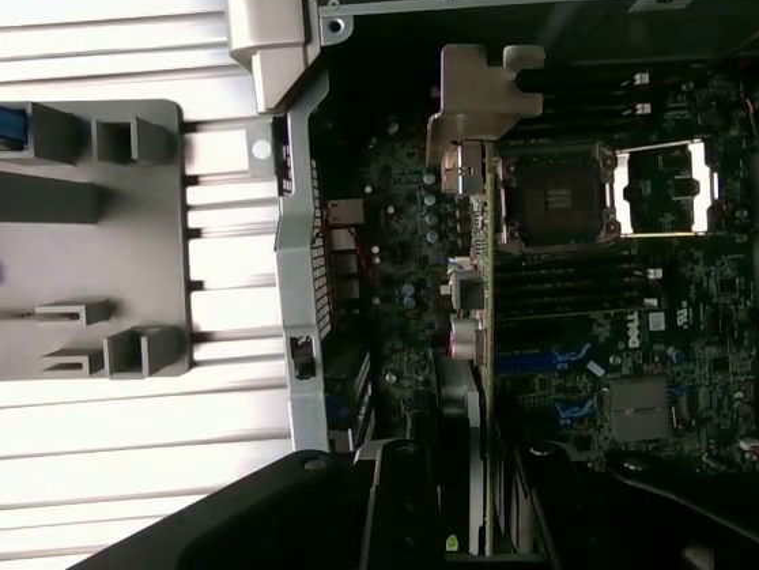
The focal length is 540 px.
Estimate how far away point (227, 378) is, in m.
0.408
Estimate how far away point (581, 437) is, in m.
0.395
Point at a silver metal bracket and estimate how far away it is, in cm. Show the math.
Position in the image: (270, 19)
Edge pixels: (229, 48), (318, 41)
Apparent size = √((318 − 229)² + (48 − 41)²) = 89 px
True size ≈ 4.0 cm
Distance from the camera = focal length × true size ÷ apparent size = 540 × 4.0 ÷ 89 = 24.3 cm
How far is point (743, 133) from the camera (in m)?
0.387
